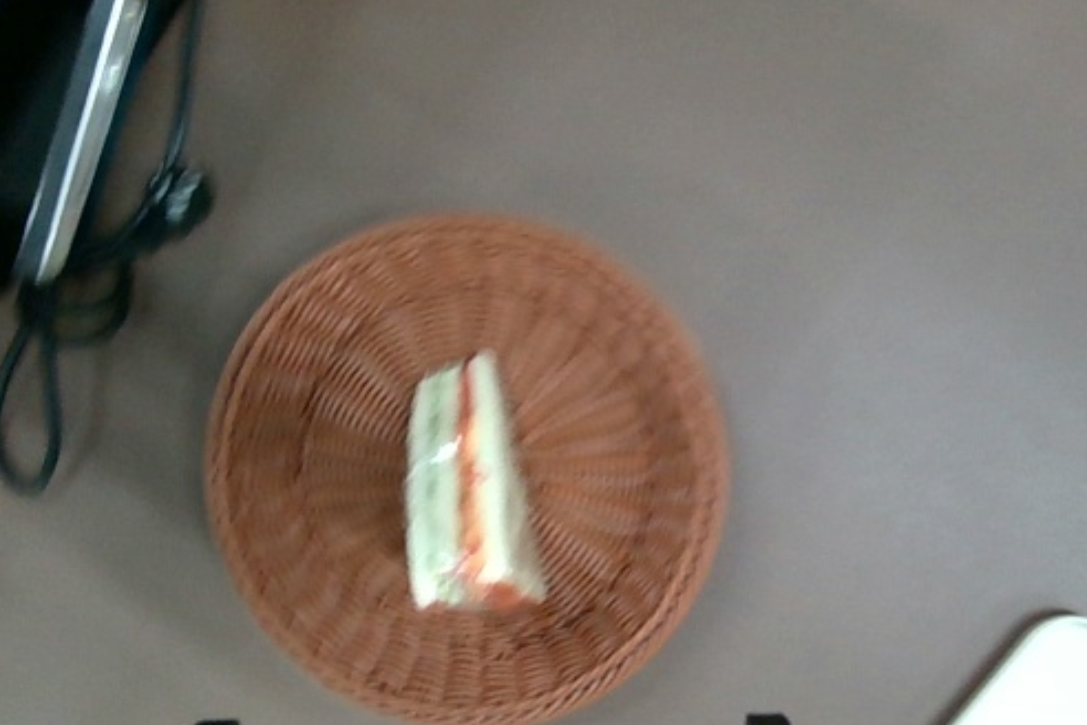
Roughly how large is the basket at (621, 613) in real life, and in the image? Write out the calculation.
Physical span: about 29.3 cm
Opposite edges: (280, 285), (650, 655)
Apparent span = sqrt((650 - 280)^2 + (655 - 285)^2) = 523 px
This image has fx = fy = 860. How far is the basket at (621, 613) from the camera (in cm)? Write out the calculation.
Depth = focal length * physical span / apparent span = 860 * 29.3 / 523 = 48.2 cm
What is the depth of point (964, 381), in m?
0.522
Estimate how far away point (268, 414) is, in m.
0.503
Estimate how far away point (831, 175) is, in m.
0.513
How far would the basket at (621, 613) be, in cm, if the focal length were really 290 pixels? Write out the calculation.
Depth = focal length * physical span / apparent span = 290 * 29.3 / 523 = 16.2 cm
